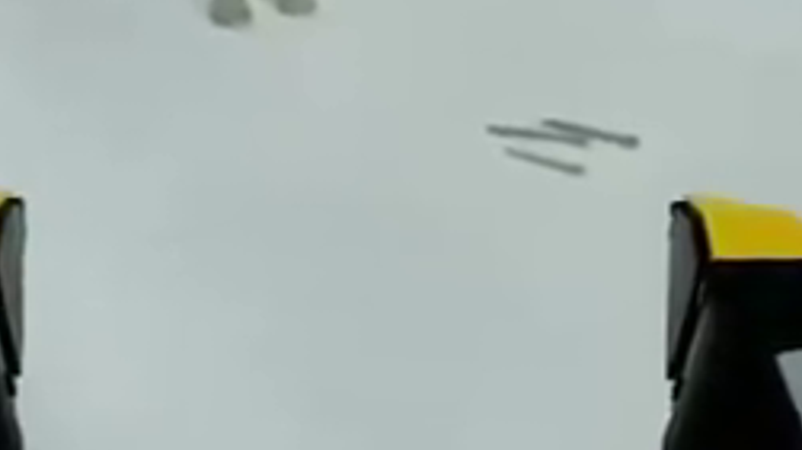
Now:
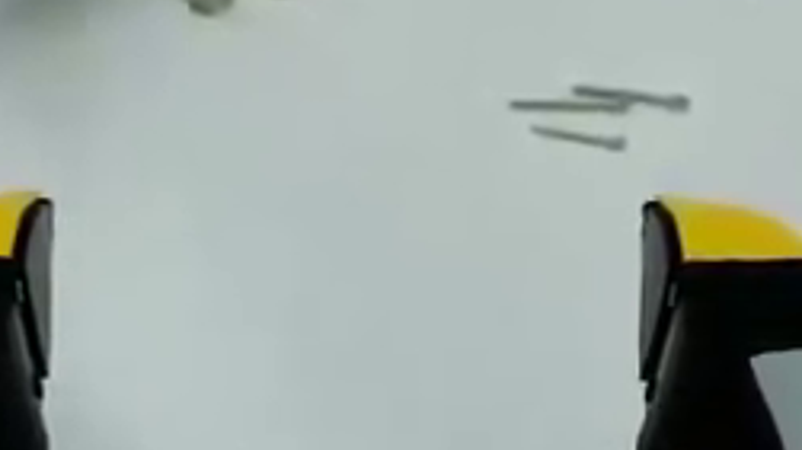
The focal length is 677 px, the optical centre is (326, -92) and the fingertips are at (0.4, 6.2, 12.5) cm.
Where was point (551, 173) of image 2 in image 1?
[521, 189]
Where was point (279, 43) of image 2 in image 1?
[288, 57]
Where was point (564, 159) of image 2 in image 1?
[533, 179]
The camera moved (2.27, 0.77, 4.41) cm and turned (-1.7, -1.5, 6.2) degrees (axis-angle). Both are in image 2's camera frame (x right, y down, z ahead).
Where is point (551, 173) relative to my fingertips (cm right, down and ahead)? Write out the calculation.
Same point in image 1: (521, 189)
Lens distortion: too large to triangulate
Depth ≈ 23.5 cm
Right of the camera ≈ 8.6 cm
Down from the camera ≈ 10.2 cm
Offset = (right, down, depth) - fingertips = (8.6, 10.2, 23.5) - (0.4, 6.2, 12.5) = (8.2, 4.0, 11.0) cm
Between the fingers? no
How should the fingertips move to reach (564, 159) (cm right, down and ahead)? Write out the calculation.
Same point in image 1: (533, 179)
Lens distortion: too large to triangulate
Depth ≈ 24.0 cm
Right of the camera ≈ 9.3 cm
Down from the camera ≈ 9.8 cm
Offset = (right, down, depth) - fingertips = (9.3, 9.8, 24.0) - (0.4, 6.2, 12.5) = (8.9, 3.6, 11.5) cm
Between the fingers? no
